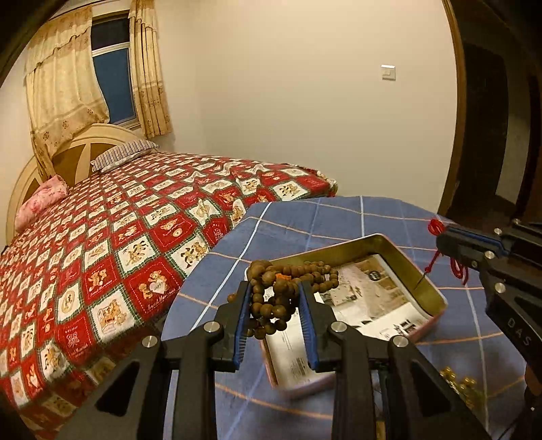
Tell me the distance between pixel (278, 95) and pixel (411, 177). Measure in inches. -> ~45.8 inches
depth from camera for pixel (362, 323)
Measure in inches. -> ~8.3 inches
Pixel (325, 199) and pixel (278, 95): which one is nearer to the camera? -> pixel (325, 199)
